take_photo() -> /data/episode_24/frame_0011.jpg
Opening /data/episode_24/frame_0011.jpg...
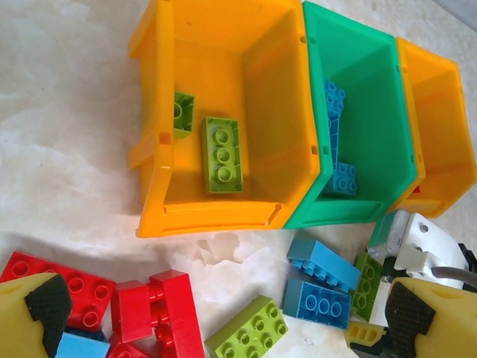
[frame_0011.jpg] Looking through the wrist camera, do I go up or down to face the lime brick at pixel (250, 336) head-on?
down
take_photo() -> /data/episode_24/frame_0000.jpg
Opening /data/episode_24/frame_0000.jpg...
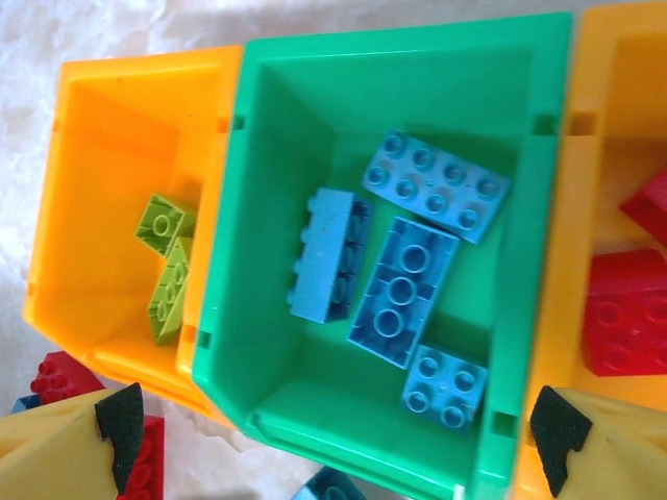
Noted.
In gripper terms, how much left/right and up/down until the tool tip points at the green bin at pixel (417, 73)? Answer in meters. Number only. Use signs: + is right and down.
(+0.031, -0.067)
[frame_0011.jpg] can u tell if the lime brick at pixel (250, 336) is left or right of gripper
right
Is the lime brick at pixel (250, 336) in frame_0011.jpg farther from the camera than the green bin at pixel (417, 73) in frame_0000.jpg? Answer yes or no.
yes
